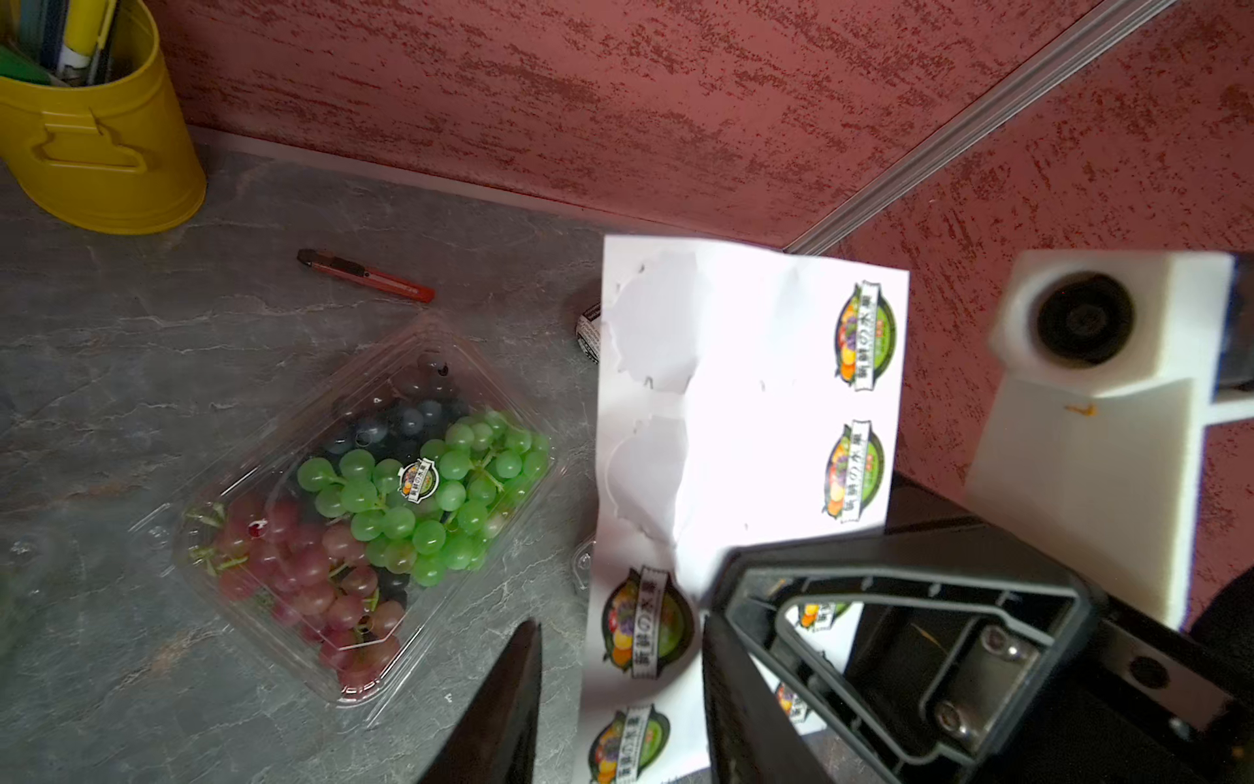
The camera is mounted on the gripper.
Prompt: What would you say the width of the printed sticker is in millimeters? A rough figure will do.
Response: 20

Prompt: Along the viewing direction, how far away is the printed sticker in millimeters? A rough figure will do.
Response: 92

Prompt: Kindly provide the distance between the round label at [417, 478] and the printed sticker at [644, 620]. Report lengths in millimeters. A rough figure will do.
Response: 215

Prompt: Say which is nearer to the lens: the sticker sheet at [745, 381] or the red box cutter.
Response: sticker sheet

